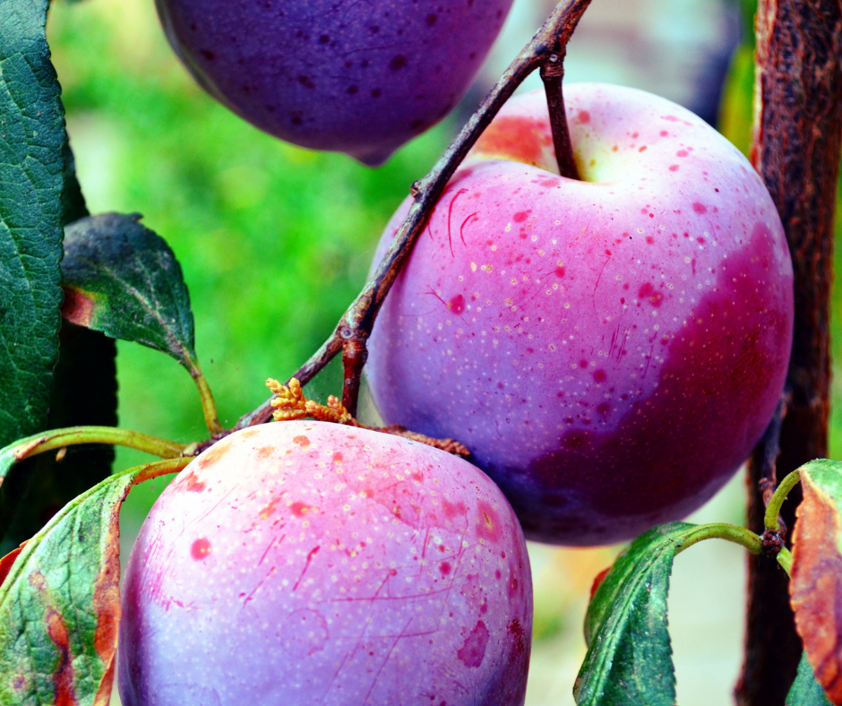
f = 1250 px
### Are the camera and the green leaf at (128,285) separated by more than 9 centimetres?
yes

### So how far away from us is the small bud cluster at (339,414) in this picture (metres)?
~0.139 metres

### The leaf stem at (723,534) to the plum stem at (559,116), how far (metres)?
~0.052 metres

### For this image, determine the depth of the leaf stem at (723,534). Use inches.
~5.4 inches

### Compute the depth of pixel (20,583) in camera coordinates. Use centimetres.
~12.6 centimetres

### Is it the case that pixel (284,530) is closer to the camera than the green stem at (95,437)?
yes

